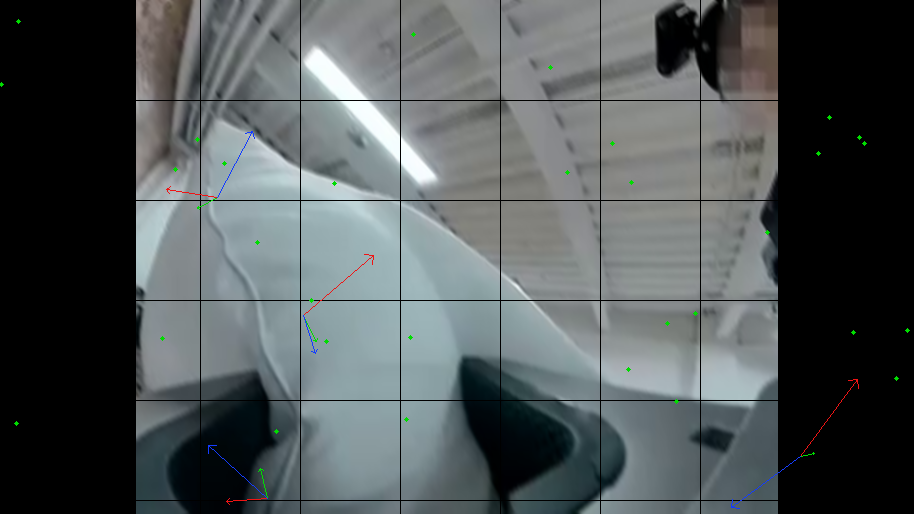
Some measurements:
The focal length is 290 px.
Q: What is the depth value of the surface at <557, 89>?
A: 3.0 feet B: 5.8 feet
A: B: 5.8 feet
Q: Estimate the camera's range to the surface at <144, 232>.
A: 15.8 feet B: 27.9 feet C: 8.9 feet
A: C: 8.9 feet
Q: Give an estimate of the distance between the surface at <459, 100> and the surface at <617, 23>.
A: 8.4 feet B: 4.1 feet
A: B: 4.1 feet
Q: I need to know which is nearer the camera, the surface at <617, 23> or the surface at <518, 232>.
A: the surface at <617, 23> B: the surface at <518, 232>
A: A: the surface at <617, 23>
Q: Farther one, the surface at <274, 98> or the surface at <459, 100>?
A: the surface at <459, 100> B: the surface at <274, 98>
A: B: the surface at <274, 98>
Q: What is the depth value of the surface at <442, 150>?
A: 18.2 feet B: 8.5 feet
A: B: 8.5 feet
